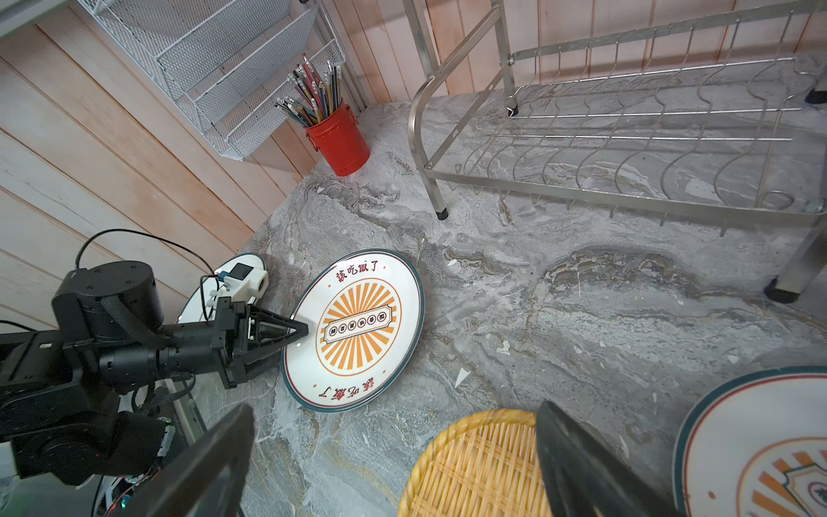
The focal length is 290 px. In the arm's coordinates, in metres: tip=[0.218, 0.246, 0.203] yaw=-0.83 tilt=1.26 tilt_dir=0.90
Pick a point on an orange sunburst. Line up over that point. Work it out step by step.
Orange sunburst: at (358, 328)
Spot straight below the gripper: (496, 488)
Error right in the picture ≈ -0.135 m
Error up in the picture ≈ 0.159 m
Picture right, in the arm's axes = (cos(yaw), sin(yaw)) = (cos(-0.83), sin(-0.83)) = (0.675, -0.738)
Picture up, in the arm's axes = (-sin(yaw), cos(yaw)) = (0.738, 0.675)
Move = error right · picture right + error up · picture up = -0.135 · (0.675, -0.738) + 0.159 · (0.738, 0.675) = (0.026, 0.207) m
Goal = tip + move = (0.218, 0.246) + (0.026, 0.207) = (0.244, 0.453) m
Distance to move = √(0.026² + 0.207²) = 0.209 m
Lined up already (within 0.02 m)? 0.209 ≥ 0.02, so no
